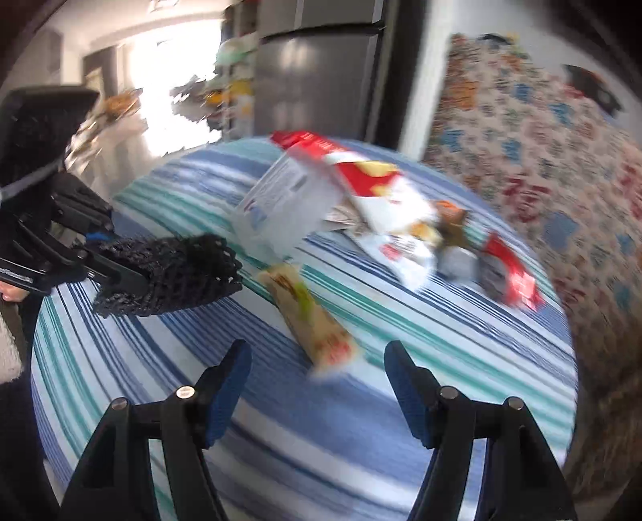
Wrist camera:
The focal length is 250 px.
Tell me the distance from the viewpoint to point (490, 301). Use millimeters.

209 mm

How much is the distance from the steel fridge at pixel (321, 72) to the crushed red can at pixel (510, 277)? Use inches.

34.0 in

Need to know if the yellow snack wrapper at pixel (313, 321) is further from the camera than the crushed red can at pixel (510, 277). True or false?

false

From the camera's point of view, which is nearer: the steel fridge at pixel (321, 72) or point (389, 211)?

point (389, 211)

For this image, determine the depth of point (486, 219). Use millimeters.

320 mm

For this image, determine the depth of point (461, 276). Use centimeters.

18.8 cm

